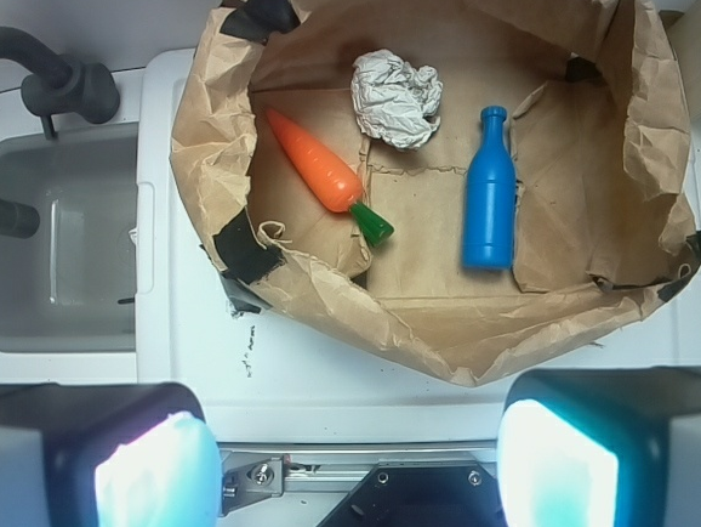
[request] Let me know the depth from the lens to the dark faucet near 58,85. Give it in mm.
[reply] 274mm
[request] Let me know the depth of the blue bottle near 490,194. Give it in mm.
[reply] 257mm
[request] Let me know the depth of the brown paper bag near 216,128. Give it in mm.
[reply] 188mm
